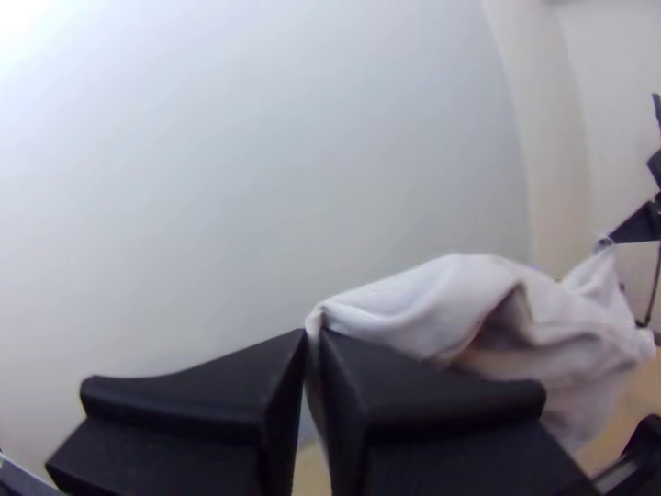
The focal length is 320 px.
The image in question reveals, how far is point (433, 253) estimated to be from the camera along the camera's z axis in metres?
0.78

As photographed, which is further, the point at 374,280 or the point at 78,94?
the point at 374,280

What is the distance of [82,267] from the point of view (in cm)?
42.5

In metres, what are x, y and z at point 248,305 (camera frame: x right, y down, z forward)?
(-0.154, 0.108, 0.577)

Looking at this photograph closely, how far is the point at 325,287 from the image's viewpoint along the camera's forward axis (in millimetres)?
648

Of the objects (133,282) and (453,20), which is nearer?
(133,282)

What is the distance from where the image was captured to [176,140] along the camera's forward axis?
48.1 centimetres

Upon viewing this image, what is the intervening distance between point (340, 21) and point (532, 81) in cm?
89.2

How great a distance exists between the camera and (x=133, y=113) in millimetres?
438

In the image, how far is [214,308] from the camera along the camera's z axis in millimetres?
547

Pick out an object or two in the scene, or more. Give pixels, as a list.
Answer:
- shirt [463, 304]

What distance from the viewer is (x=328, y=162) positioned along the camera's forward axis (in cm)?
61.6

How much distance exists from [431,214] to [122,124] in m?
0.70

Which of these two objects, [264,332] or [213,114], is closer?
[213,114]

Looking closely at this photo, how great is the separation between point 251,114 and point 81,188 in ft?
1.11

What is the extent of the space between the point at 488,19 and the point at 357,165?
2.911 feet

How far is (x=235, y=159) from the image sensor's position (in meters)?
0.53

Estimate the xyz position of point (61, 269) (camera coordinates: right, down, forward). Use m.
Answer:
(-0.470, 0.036, 0.405)
